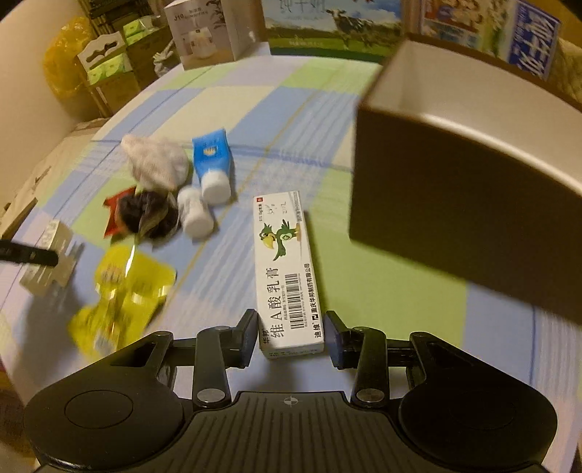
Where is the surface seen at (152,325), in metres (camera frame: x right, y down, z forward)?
(-0.111, 0.059, 0.195)

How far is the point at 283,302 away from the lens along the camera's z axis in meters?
0.150

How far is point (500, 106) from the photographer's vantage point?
22.9 cm

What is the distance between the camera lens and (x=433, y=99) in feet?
0.922

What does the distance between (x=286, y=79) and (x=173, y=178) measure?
296 mm

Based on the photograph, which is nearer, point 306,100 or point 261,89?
point 306,100

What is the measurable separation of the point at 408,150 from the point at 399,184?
0.084 feet

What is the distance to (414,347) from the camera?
3.19 inches

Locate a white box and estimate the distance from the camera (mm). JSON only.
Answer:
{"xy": [286, 273], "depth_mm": 159}

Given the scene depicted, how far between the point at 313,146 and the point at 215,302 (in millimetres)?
198

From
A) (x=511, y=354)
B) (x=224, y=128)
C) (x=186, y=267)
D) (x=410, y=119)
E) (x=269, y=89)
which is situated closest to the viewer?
(x=410, y=119)

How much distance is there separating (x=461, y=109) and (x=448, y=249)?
0.242 m

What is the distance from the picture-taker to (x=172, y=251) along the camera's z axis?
23.4 centimetres

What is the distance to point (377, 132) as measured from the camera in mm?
126

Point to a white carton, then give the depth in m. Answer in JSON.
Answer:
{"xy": [204, 32], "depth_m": 0.420}

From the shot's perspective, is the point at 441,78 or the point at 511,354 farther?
the point at 441,78

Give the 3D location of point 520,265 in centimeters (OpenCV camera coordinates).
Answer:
(15.7, 0.8, 13.6)

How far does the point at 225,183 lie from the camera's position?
0.797 ft

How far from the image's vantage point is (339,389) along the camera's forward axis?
0.158 metres
